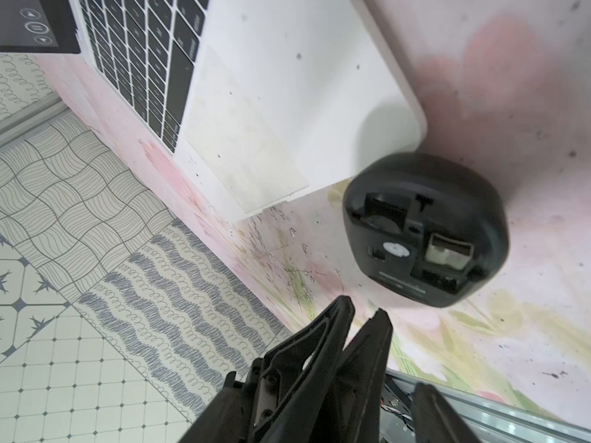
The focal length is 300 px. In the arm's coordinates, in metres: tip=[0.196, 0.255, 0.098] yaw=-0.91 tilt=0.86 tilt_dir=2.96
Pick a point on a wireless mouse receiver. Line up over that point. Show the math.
Wireless mouse receiver: pixel (449, 250)
Spot straight below the gripper: (420, 273)
Gap right in the picture ≈ 0.005 m
Gap up in the picture ≈ 0.023 m
Picture right, in the arm's axes = (cos(yaw), sin(yaw)) = (cos(-0.91), sin(-0.91)) = (0.614, -0.790)
Picture up, in the arm's axes = (-sin(yaw), cos(yaw)) = (0.790, 0.614)
Move = gap right · picture right + gap up · picture up = 0.005 · (0.614, -0.790) + 0.023 · (0.790, 0.614) = (0.021, 0.010) m
New position = tip + move = (0.196, 0.255) + (0.021, 0.010) = (0.217, 0.265) m
Length of the move = √(0.021² + 0.010²) = 0.023 m
Already lined up (within 0.02 m)? 0.023 ≥ 0.02, so no
